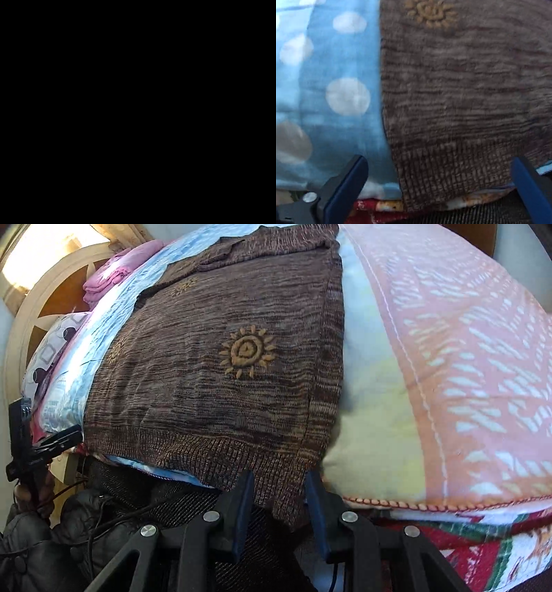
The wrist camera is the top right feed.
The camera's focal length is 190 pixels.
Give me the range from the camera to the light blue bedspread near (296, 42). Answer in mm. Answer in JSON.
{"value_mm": 128}
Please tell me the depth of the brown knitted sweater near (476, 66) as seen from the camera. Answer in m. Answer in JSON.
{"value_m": 0.161}
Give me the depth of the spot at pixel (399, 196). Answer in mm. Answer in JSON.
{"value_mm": 128}
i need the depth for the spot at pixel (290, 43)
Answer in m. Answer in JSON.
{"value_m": 0.126}
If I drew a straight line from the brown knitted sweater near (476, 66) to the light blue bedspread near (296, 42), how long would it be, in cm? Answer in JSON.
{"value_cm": 15.7}
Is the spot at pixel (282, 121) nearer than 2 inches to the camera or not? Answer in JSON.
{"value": false}
